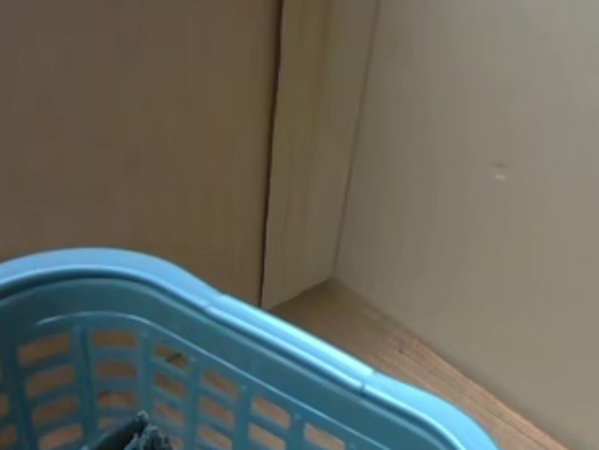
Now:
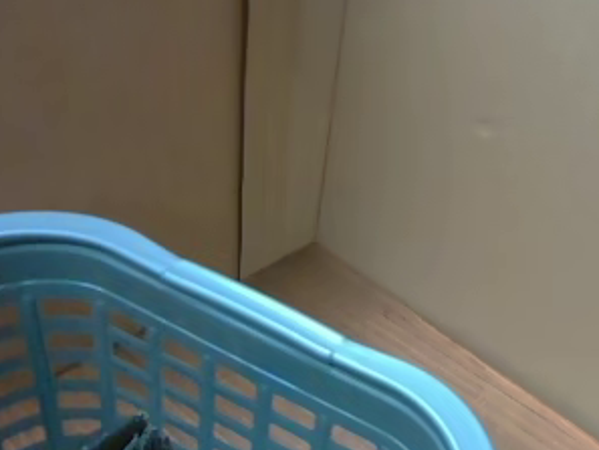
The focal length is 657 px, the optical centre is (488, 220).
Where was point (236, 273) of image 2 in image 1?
[261, 306]
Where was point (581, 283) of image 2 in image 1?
[592, 321]
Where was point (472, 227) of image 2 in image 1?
[487, 265]
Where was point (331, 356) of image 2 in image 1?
[362, 387]
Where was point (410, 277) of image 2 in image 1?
[425, 313]
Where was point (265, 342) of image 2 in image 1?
[300, 373]
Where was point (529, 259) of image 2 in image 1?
[541, 297]
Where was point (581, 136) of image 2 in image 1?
[593, 180]
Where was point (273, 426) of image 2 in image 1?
out of view
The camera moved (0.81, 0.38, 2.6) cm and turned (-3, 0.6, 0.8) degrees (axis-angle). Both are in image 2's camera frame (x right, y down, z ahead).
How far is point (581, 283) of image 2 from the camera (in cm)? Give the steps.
Match in image 1: (592, 321)
Lens distortion: small
Corrected for the turn = (592, 321) rotated by (3, -0.6, -0.8) degrees = (585, 285)
Disparity in x = 585 - 581 = 4 px, too small to triangulate
Estimated depth ~ 62.1 cm
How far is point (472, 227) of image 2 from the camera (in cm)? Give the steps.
Match in image 1: (487, 265)
Lens distortion: small
Corrected for the turn = (487, 265) rotated by (3, -0.6, -0.8) degrees = (481, 231)
Disparity in x = 481 - 472 = 9 px, too small to triangulate
Estimated depth ~ 66.8 cm
